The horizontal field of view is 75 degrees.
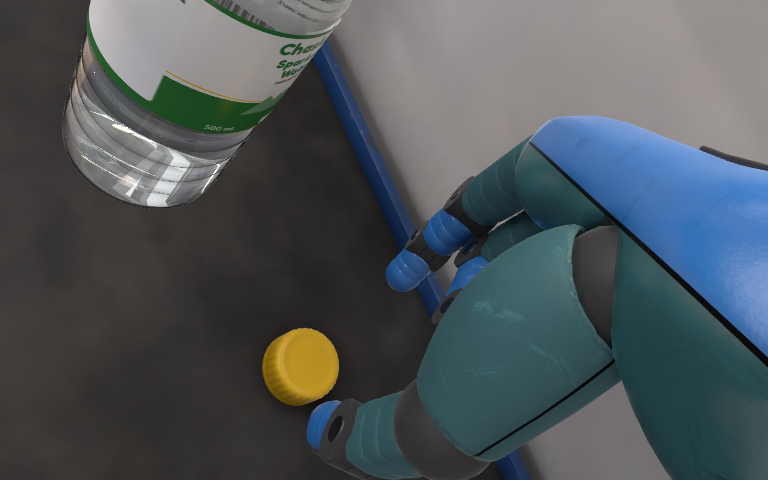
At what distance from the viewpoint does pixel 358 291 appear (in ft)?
0.86

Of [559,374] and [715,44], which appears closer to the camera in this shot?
[559,374]

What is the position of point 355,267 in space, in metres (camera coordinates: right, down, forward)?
(-0.015, 0.015, 0.267)

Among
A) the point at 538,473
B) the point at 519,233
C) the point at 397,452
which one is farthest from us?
the point at 538,473

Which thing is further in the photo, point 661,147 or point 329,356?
point 329,356

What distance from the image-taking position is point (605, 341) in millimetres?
81

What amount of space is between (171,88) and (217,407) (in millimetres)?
119

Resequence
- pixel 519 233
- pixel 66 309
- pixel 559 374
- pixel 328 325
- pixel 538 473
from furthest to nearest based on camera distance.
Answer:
pixel 538 473 → pixel 328 325 → pixel 66 309 → pixel 519 233 → pixel 559 374

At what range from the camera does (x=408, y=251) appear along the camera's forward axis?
0.625 feet

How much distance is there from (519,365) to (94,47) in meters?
0.15

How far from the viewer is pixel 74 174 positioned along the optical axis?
0.20 meters

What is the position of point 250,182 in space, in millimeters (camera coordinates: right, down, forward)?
(-66, -28, 248)

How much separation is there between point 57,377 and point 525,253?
16.2cm

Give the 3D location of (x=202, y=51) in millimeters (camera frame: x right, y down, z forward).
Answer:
(-49, -51, 137)

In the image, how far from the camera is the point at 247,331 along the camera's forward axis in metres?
0.22

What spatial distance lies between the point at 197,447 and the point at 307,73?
8.51 inches

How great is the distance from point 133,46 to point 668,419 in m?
0.15

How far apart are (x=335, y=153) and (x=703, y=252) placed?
0.24 meters

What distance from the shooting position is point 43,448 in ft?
0.52

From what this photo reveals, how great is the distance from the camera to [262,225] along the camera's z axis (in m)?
0.24

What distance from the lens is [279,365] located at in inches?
8.05

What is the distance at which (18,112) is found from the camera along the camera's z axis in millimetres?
195

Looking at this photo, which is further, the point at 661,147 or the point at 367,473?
the point at 367,473
